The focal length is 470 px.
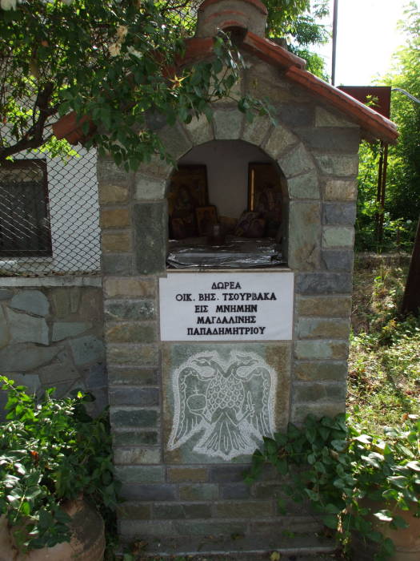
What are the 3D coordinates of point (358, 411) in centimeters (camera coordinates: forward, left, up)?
(303, -95, -84)

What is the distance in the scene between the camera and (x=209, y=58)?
2.28 meters

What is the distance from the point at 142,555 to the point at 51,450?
2.78ft

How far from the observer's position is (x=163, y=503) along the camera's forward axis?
278 centimetres

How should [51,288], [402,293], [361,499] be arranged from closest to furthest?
1. [361,499]
2. [51,288]
3. [402,293]

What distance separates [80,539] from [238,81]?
7.95 ft

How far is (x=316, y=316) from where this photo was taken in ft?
8.47

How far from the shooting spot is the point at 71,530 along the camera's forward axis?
2404 millimetres

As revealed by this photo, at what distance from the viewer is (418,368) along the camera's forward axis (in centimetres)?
460

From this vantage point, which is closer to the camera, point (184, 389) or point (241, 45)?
point (241, 45)

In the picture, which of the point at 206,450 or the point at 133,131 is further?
the point at 206,450

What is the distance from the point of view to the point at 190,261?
2723 millimetres

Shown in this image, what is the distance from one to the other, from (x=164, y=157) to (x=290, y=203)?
0.71 m

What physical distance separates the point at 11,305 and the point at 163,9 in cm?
254

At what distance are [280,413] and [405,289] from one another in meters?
3.76

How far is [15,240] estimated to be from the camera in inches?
217

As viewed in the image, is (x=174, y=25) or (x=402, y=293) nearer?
(x=174, y=25)

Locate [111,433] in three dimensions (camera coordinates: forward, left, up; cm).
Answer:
(272, 57, -88)

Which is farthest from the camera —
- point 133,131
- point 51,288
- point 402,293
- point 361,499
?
point 402,293

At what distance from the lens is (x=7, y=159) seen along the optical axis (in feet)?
13.8

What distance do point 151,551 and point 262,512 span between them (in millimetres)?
687

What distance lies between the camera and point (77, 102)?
75.7 inches

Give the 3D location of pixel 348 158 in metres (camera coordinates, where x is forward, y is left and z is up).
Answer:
(2.42, -0.71, 0.62)
